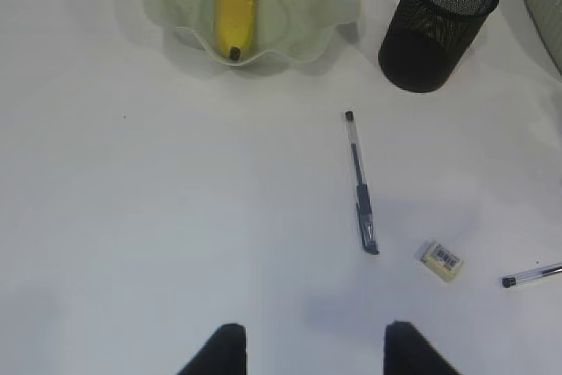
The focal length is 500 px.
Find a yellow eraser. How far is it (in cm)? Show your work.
Location: (439, 258)
Endpoints: (427, 251), (457, 273)
Size in the image = sqrt((457 - 427)^2 + (273 - 251)^2) = 37 px
True size: about 3.2 cm
Depth = focal length * true size / size in the image = 500 * 3.2 / 37 = 43.2 cm
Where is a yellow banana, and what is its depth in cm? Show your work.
Location: (242, 17)
Endpoints: (216, 30), (253, 30)
Size in the image = 253 - 216 = 37 px
True size: about 3.3 cm
Depth = focal length * true size / size in the image = 500 * 3.3 / 37 = 44.6 cm
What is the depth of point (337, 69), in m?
0.515
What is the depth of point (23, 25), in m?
0.468
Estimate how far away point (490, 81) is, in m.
0.546
